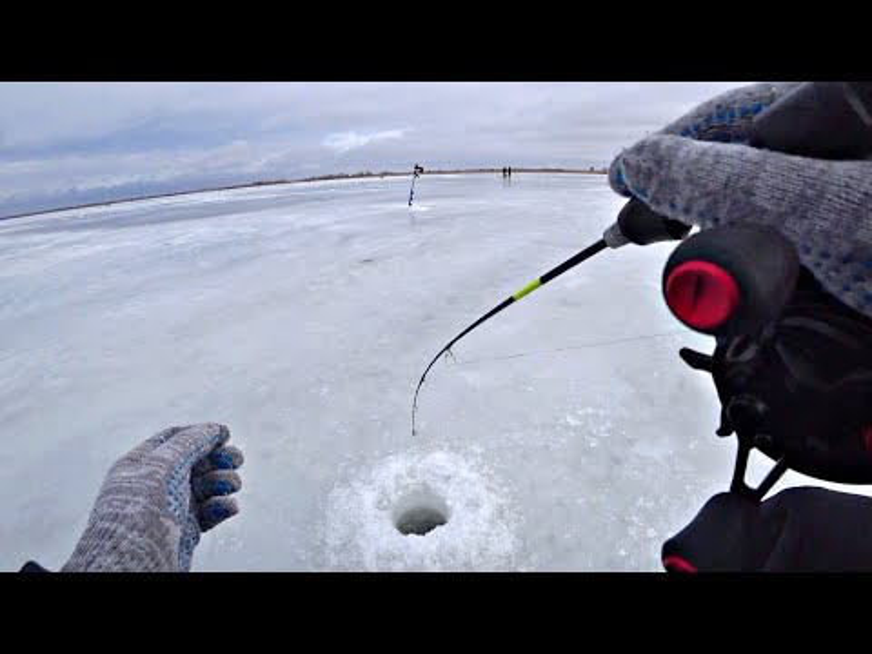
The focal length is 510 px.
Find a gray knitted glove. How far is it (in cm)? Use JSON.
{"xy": [160, 502], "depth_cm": 35.4}
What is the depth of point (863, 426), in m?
0.221
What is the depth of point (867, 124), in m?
0.188
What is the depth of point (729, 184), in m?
0.198
